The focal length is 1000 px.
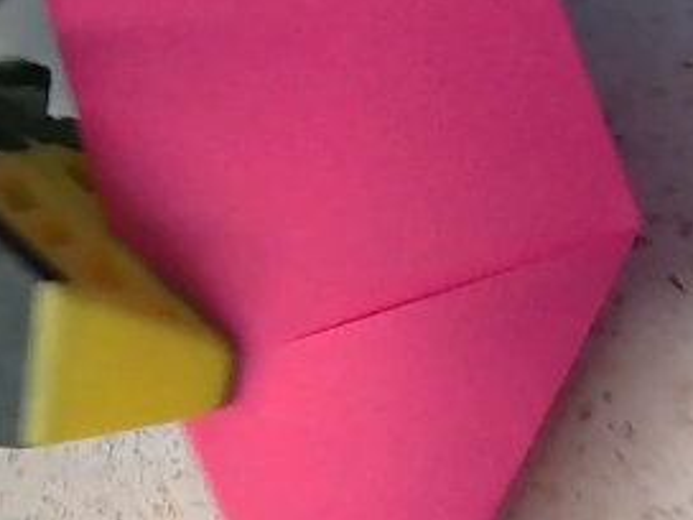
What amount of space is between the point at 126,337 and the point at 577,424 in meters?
0.088

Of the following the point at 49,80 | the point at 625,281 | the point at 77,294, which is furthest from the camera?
the point at 49,80

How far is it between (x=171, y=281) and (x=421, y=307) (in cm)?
5.0

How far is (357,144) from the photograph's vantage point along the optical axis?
0.172 meters

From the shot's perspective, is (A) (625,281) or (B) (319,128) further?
(A) (625,281)

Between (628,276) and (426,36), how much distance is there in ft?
0.211

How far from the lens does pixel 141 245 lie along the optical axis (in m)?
0.191

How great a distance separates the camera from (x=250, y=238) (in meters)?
0.182

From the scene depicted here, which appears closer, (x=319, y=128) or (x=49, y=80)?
(x=319, y=128)

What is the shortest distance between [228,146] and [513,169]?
0.052 metres

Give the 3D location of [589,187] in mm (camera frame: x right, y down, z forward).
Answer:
(37, -11, 157)

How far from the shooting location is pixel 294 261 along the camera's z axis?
0.588ft

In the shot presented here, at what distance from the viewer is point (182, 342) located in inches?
7.11

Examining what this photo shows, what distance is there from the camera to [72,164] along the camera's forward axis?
0.668 ft

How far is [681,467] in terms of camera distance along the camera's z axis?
181mm

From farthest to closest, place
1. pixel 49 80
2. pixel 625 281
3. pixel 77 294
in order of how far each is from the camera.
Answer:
pixel 49 80 → pixel 625 281 → pixel 77 294

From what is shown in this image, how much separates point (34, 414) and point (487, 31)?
10.3 cm

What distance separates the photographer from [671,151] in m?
0.193

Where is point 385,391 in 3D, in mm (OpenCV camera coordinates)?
(7, 23, 176)

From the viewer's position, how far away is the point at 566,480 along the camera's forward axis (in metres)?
0.197

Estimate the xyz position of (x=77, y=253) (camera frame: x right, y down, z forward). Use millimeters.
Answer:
(-50, -1, 181)

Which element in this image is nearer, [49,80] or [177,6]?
[177,6]
